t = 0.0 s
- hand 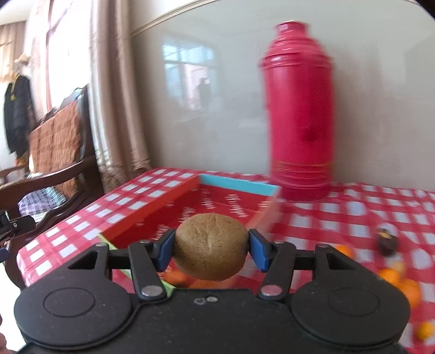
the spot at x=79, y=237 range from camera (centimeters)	32.7
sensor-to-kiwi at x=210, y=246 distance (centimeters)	10.7
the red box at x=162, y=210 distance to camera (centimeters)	33.8
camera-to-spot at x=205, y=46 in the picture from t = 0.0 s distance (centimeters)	49.1
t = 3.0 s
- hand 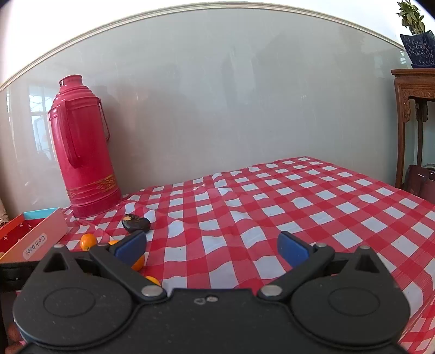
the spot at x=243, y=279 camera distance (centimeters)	18.7
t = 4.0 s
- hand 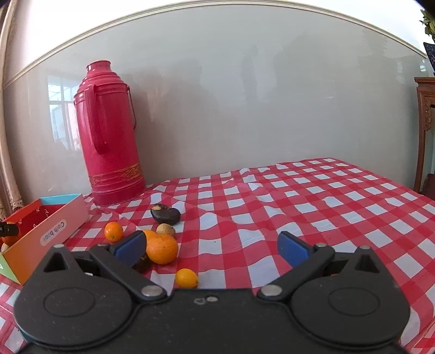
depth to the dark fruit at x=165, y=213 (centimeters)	31.6
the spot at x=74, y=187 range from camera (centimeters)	58.3
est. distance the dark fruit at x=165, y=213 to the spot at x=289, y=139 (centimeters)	44.1
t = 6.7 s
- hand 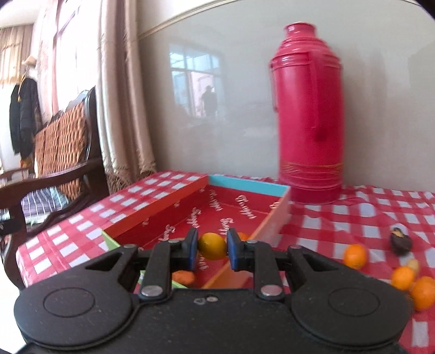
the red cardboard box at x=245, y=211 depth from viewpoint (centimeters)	36.2
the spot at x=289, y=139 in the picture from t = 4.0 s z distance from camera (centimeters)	57.4
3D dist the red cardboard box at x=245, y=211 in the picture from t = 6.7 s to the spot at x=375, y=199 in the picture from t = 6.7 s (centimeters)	28.5
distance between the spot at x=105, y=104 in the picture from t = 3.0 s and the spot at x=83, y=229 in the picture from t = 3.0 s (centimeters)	36.1
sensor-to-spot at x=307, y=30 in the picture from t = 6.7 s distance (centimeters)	27.4
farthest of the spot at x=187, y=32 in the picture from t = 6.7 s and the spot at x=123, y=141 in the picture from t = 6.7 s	spot at x=123, y=141 in the picture from t = 6.7 s
